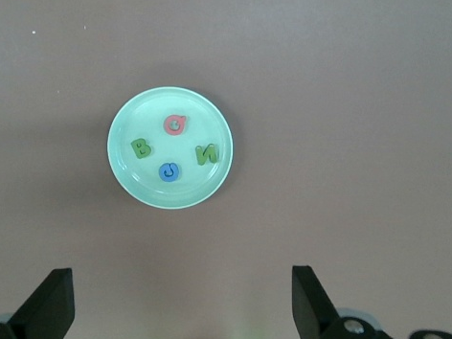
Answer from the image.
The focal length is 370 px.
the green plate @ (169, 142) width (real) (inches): 7.8
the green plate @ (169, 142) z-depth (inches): 23.8
